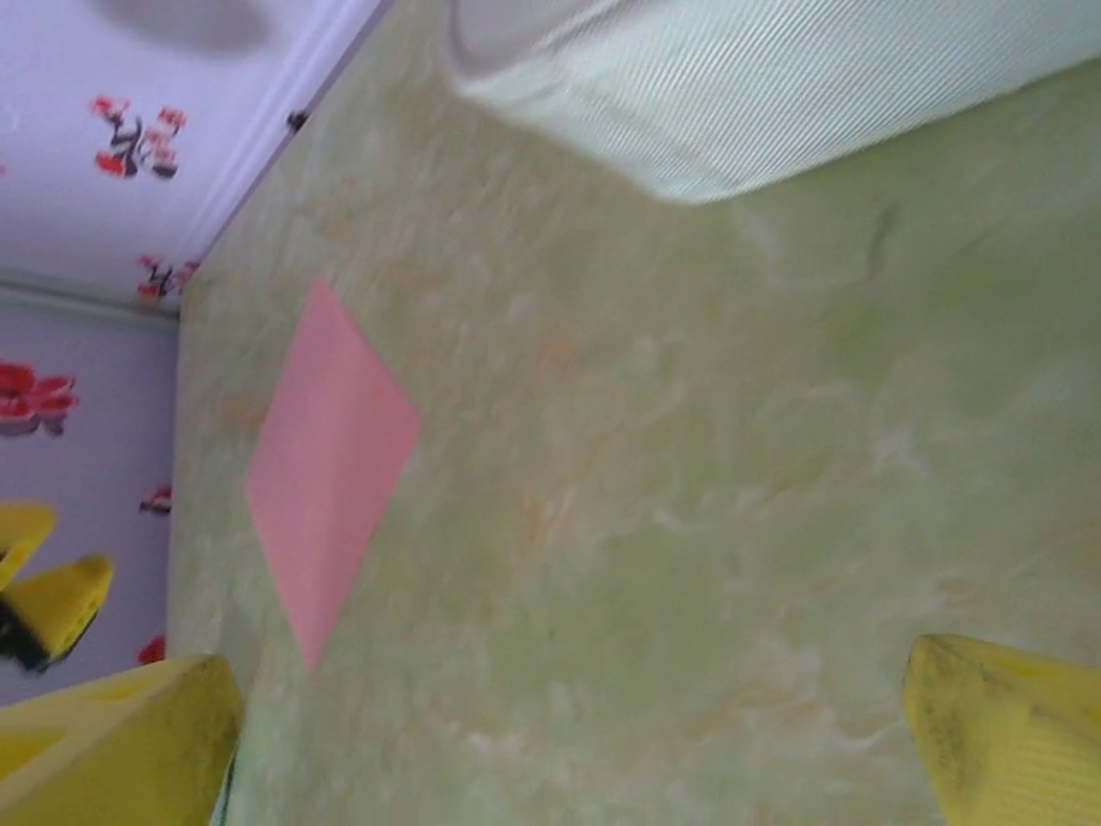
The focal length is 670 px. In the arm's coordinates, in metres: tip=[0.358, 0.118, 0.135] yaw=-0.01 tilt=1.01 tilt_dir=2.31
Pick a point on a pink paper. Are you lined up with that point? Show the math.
Pink paper: pixel (338, 434)
Going straight down, the gripper lands at: (915, 620)
Offset right in the image: about -0.336 m
Offset up in the image: about 0.106 m
Image right, in the arm's axes = (cos(yaw), sin(yaw)) = (cos(-0.01), sin(-0.01)) = (1.000, -0.010)
Image up, in the arm's axes = (-sin(yaw), cos(yaw)) = (0.010, 1.000)
Move = offset right * image right + offset up * image up = -0.336 * (1.000, -0.010) + 0.106 * (0.010, 1.000) = (-0.335, 0.109) m
New position = tip + move = (0.358, 0.118) + (-0.335, 0.109) = (0.023, 0.227) m
Length of the move = sqrt((-0.335)^2 + 0.109^2) = 0.352 m
Lined up (within 0.02 m)? 0.352 >= 0.02, so no
